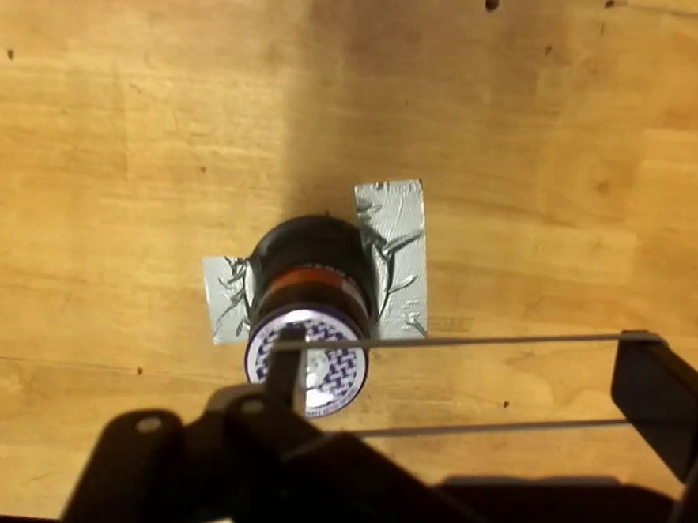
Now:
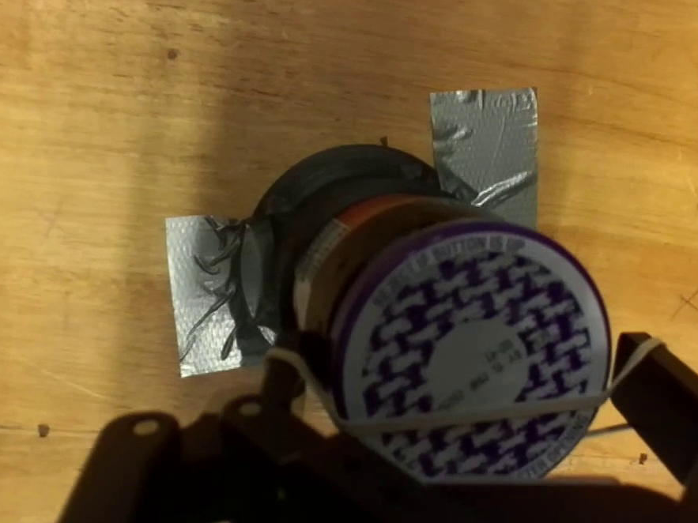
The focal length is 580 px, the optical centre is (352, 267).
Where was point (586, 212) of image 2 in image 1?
[459, 253]
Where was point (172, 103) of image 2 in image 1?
[204, 195]
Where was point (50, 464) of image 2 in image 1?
[144, 389]
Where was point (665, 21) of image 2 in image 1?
[506, 136]
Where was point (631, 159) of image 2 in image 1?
[488, 220]
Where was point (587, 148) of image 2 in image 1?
[458, 215]
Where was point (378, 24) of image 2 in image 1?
[320, 146]
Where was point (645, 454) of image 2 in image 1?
[509, 402]
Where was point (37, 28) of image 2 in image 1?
[130, 158]
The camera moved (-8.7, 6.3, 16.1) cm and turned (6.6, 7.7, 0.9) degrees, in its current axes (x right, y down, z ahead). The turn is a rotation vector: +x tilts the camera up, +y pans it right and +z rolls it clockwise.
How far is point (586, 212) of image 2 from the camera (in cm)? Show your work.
Same point in image 1: (459, 253)
Lens distortion: small
With the camera's turn undone = (459, 253) rotated by (-6.6, -7.7, -0.9) degrees = (380, 319)
Parallax in x = 380 - 586 = -206 px
Pixels from centre = 380 - 352 = 28 px
Depth = (focal length × move right - pixels from centre × move ahead) / parallax = (580 × (-8.7) - 28 × 16.1) / (-206) = (-5046 - 450.8) / (-206) = -5496.8 / (-206) = 26.7 cm
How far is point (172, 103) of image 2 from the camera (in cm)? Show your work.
Same point in image 1: (204, 195)
Lens distortion: small
With the camera's turn undone = (204, 195) rotated by (-6.6, -7.7, -0.9) degrees = (118, 264)
Parallax in y = 264 - 103 = 161 px
Pixels from centre = 264 - 267 = -3 px
Depth = (focal length × move down - pixels from centre × move ahead) / parallax = (580 × 6.3 - (-3) × 16.1) / 161 = (3654 - (-48.3)) / 161 = 3702.3 / 161 = 23.0 cm
